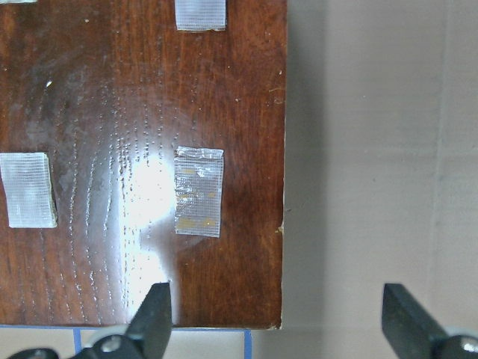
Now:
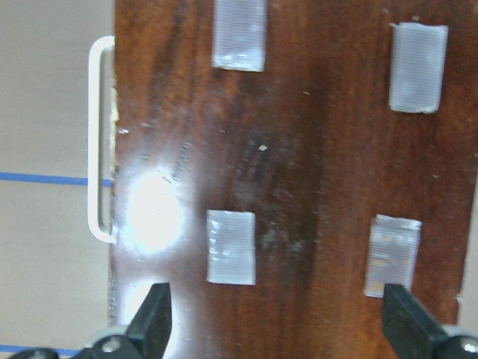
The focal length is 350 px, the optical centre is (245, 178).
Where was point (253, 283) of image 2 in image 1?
[56, 225]
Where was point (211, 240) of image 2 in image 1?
[7, 184]
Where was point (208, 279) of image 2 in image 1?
[10, 225]
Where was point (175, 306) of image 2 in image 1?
out of view
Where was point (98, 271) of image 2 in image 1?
hidden
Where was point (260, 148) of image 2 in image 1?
[46, 84]
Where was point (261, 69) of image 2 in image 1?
[36, 0]
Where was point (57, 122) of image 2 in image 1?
out of view
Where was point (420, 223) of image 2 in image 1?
[224, 151]
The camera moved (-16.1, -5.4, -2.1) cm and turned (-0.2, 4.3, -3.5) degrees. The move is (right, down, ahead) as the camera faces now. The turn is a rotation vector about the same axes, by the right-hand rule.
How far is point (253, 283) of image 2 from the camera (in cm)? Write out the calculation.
In image 1: (56, 225)
Lens distortion: small
With the camera's turn undone = (56, 225) rotated by (0.2, -4.3, 3.5) degrees = (18, 213)
Parallax in x = 18 - 253 = -235 px
Pixels from centre = 18 - 245 = -227 px
Depth = (focal length · move right - pixels from centre · move ahead) / parallax = (350 · (-16.1) - (-227) · (-2.1)) / (-235) = (-5635 - 476.7) / (-235) = -6111.7 / (-235) = 26.0 cm
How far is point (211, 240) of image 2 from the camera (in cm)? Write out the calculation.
In image 1: (7, 184)
Lens distortion: small
With the camera's turn undone = (7, 184) rotated by (0.2, -4.3, 3.5) degrees = (-33, 167)
Parallax in x = -33 - 211 = -244 px
Pixels from centre = -33 - 245 = -278 px
Depth = (focal length · move right - pixels from centre · move ahead) / parallax = (350 · (-16.1) - (-278) · (-2.1)) / (-244) = (-5635 - 583.8) / (-244) = -6218.8 / (-244) = 25.5 cm
